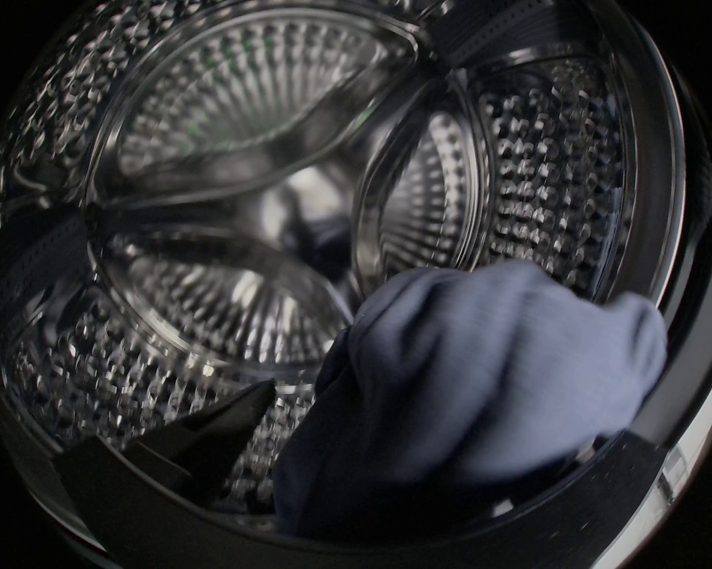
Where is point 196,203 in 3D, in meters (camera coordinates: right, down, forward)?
(-0.141, -0.072, 0.133)

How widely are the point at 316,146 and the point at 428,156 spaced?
0.438ft

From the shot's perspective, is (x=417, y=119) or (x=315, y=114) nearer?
(x=315, y=114)

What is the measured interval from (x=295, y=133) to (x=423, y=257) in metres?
0.209

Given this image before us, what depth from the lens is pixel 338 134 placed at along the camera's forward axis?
0.137 meters

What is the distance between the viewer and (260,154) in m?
0.129

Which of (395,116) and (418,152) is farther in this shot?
(418,152)

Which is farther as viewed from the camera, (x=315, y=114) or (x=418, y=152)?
(x=418, y=152)

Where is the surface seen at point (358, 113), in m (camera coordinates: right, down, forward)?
(0.002, -0.151, 0.136)

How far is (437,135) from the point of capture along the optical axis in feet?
0.599

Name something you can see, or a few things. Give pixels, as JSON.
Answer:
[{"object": "drum", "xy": [244, 110]}]

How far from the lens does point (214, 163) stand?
123mm

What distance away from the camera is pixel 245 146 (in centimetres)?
12.4

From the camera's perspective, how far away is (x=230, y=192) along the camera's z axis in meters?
0.137

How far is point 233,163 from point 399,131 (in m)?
0.155

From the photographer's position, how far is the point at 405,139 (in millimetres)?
162

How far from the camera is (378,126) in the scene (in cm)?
14.6

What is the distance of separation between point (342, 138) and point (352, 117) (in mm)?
23
